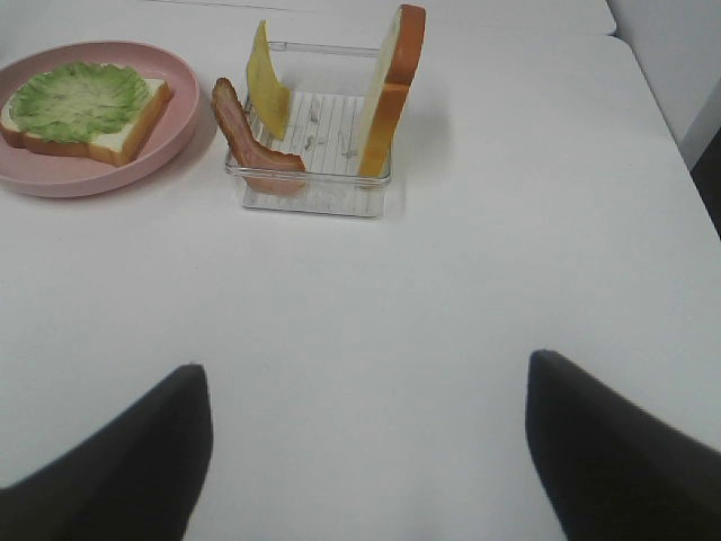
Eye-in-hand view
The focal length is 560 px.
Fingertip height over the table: 0.24 m
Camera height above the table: 0.35 m
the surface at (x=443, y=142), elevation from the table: 0.00 m
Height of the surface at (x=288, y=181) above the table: 0.03 m
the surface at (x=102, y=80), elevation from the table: 0.03 m
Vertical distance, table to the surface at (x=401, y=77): 0.11 m
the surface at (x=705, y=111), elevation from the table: 0.04 m
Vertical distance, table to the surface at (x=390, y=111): 0.08 m
